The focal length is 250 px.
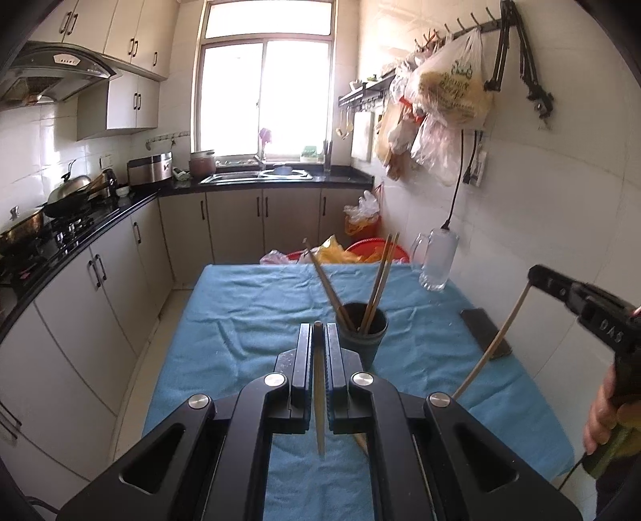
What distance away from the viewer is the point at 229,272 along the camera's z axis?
630mm

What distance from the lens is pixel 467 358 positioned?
0.406 metres

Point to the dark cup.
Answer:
(364,333)

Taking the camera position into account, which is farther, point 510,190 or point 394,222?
point 394,222

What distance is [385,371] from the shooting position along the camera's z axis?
1.274 feet

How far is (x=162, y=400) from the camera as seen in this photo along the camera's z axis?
28.3cm

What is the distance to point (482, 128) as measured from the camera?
1.715 ft

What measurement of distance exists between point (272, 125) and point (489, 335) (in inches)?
81.58

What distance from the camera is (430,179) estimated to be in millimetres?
908

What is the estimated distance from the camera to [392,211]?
4.183 ft

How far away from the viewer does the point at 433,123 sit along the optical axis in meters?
0.662

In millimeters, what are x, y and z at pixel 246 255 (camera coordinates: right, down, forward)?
(-500, -79, 1659)

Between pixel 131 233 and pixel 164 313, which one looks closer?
pixel 131 233

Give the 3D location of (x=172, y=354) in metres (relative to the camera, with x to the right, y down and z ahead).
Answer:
(-0.266, 0.159, 0.369)

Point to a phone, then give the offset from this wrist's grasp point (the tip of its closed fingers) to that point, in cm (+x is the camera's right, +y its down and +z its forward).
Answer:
(484,333), offset (38.1, 11.6, 32.6)

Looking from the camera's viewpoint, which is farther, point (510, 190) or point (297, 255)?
point (297, 255)

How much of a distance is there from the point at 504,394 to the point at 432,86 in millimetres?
761

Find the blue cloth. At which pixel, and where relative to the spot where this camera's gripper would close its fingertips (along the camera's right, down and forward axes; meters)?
(248, 313), offset (-0.148, 0.062, 0.367)

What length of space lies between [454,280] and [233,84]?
2.144 meters

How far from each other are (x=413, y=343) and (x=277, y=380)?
436 mm

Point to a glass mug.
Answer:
[436,261]
